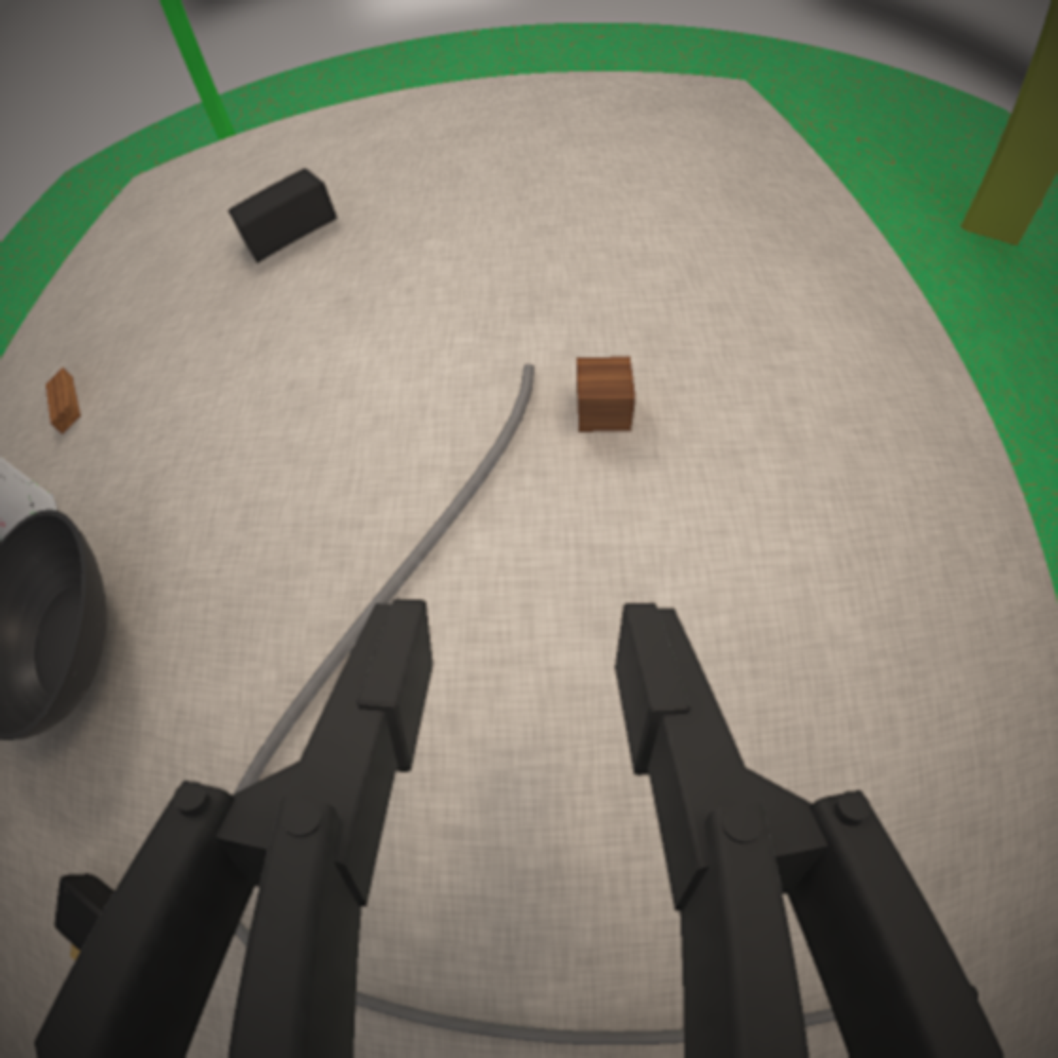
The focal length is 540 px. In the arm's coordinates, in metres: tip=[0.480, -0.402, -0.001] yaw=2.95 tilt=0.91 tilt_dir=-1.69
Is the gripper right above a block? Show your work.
Block: at (605, 393)
Spot straight below the gripper: (546, 699)
Offset right in the image ≈ 0.024 m
Offset up in the image ≈ 0.112 m
Image right, in the arm's axes = (cos(yaw), sin(yaw)) = (cos(2.95), sin(2.95)) = (-0.982, 0.190)
Image up, in the arm's axes = (-sin(yaw), cos(yaw)) = (-0.190, -0.982)
Move = offset right * image right + offset up * image up = 0.024 * (-0.982, 0.190) + 0.112 * (-0.190, -0.982) = (-0.045, -0.105) m
New position = tip + move = (0.480, -0.402) + (-0.045, -0.105) = (0.435, -0.507) m
Distance to move = sqrt((-0.045)^2 + (-0.105)^2) = 0.114 m
Lined up (within 0.02 m)? 0.114 >= 0.02, so no
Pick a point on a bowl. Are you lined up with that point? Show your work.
Bowl: at (48, 622)
Spot straight below the gripper: (546, 699)
Offset right in the image ≈ -0.261 m
Offset up in the image ≈ 0.015 m
Image right, in the arm's axes = (cos(yaw), sin(yaw)) = (cos(2.95), sin(2.95)) = (-0.982, 0.190)
Image up, in the arm's axes = (-sin(yaw), cos(yaw)) = (-0.190, -0.982)
Move = offset right * image right + offset up * image up = -0.261 * (-0.982, 0.190) + 0.015 * (-0.190, -0.982) = (0.253, -0.064) m
New position = tip + move = (0.480, -0.402) + (0.253, -0.064) = (0.733, -0.466) m
Distance to move = sqrt(0.253^2 + (-0.064)^2) = 0.261 m
Lined up (within 0.02 m)? 0.261 >= 0.02, so no
